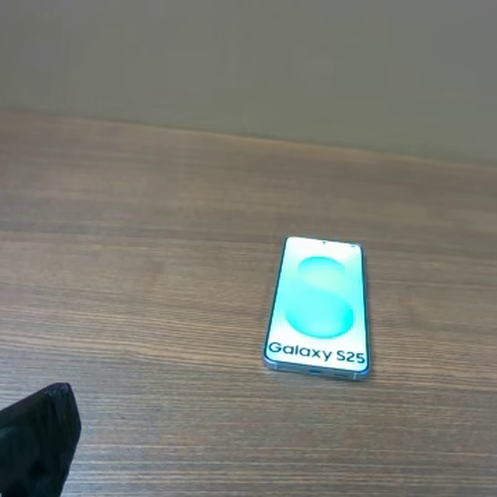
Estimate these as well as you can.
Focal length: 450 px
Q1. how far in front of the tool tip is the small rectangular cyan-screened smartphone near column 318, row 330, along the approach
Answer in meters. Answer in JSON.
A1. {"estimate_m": 0.184}

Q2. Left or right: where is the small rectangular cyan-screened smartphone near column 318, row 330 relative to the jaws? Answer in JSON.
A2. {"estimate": "right"}

